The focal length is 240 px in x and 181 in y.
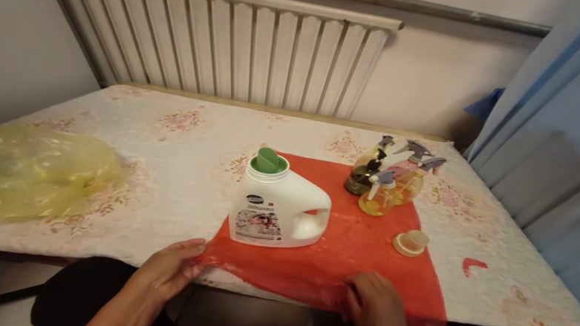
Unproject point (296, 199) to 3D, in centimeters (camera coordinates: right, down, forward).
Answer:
(1.0, 7.6, 37.1)

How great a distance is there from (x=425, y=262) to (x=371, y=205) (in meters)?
0.193

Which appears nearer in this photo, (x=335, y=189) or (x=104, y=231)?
(x=104, y=231)

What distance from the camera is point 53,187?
0.551 metres

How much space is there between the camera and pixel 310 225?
0.473m

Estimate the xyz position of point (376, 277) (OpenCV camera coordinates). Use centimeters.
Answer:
(13.4, 23.6, 36.4)

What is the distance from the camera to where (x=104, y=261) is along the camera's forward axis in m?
0.444

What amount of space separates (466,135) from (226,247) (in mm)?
1235

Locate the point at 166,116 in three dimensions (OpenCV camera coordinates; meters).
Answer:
(-0.459, -0.233, 0.919)

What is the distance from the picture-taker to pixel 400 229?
575 mm

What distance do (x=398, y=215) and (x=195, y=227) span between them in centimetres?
50.6

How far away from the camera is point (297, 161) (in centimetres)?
77.3

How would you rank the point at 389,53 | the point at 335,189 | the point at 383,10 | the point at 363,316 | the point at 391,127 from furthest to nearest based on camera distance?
1. the point at 391,127
2. the point at 389,53
3. the point at 383,10
4. the point at 335,189
5. the point at 363,316

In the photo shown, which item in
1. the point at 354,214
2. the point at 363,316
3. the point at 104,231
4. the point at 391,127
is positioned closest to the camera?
the point at 363,316

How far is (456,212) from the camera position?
2.176ft

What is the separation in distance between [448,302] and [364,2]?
108.3cm

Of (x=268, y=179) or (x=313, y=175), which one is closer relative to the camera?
(x=268, y=179)

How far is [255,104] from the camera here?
119.1 cm

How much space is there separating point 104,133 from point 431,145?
4.035 ft

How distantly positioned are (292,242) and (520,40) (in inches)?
43.74

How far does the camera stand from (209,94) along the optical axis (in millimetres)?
1155

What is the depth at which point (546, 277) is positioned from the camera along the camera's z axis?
0.518 metres
